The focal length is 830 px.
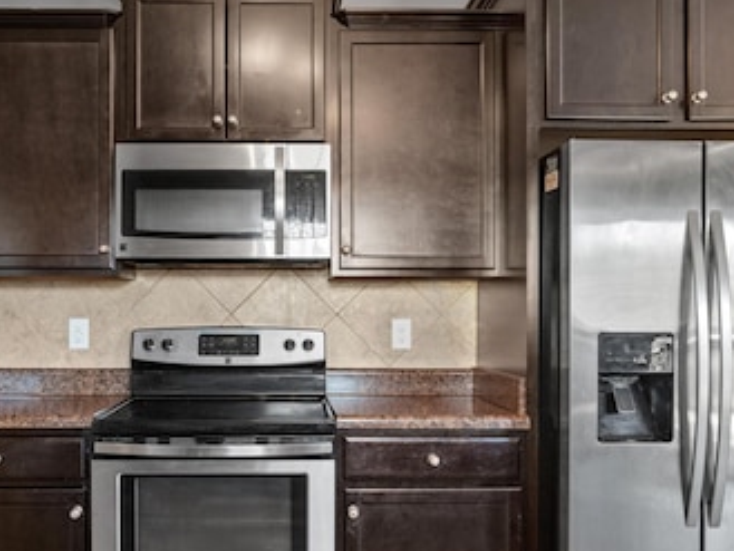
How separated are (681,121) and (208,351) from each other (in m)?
1.82

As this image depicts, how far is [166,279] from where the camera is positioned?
3.29 meters

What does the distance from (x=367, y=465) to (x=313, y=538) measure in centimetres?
28

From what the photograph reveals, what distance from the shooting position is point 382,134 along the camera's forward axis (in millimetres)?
3036

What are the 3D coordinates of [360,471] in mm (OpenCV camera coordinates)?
(-23, 625, 2614)

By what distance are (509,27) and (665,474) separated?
156 centimetres

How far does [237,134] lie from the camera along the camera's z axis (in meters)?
2.97

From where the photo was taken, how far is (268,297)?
131 inches

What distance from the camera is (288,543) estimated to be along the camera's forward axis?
2549 millimetres

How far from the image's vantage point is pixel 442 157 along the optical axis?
3039 mm

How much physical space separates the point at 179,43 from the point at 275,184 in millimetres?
603

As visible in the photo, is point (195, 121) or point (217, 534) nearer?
point (217, 534)

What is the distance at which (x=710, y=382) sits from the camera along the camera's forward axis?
2492mm

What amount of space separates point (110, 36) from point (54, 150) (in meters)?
0.45

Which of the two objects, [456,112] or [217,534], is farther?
[456,112]

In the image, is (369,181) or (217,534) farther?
(369,181)

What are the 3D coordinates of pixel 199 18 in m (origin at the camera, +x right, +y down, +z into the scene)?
(-0.59, -0.90, 2.96)

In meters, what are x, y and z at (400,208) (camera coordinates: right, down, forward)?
(0.11, -0.24, 3.03)

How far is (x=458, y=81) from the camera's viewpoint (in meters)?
3.05

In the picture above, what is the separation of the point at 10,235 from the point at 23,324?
1.61 ft

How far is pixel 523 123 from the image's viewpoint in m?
2.81
